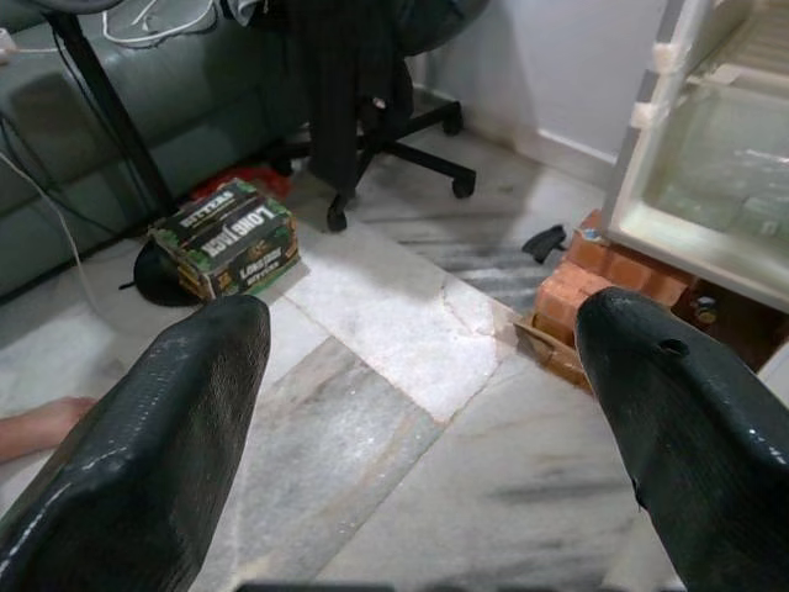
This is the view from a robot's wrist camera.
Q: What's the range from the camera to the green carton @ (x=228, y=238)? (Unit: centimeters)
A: 98.3 cm or so.
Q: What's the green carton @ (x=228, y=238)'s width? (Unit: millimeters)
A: Close to 253 mm.
